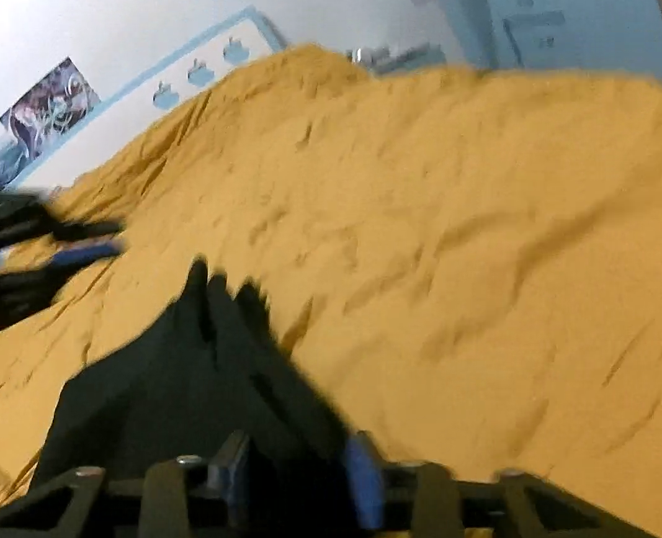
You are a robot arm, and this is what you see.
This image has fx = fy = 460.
Q: how far away is the bed seen at (525, 261) from the camera in this shot
Tell me briefly.
A: The distance from the camera to the bed seen at (525, 261) is 0.8 feet.
Q: Which sits closer to the camera, point (335, 36) or point (528, 154), in this frame? Tell me briefly.
A: Of point (335, 36) and point (528, 154), the one in front from the camera's view is point (528, 154).
Q: Judging by depth only, is point (626, 360) nearer to the viewer than point (125, 95)? Reply YES or NO.
A: YES
Q: If I drew a straight line from point (185, 66) to the bed seen at (525, 261), how long would it be? Tell me briefly.
A: The direct distance between point (185, 66) and the bed seen at (525, 261) works out to 6.0 feet.
Q: Depth reading at point (185, 66)? Tell me briefly.
A: Measured from the camera, point (185, 66) is 5.7 feet away.
Q: Is the gap between the camera and point (293, 59) smaller than 10 feet? Reply YES or NO.
A: YES
Q: Depth of point (364, 103) from the viewer? Tell me briefly.
A: The depth of point (364, 103) is 3.0 feet.
Q: Point (335, 36) from point (125, 95), distance? Tell me briefly.
A: Measured in 3D, the distance from point (335, 36) to point (125, 95) is 3.0 feet.
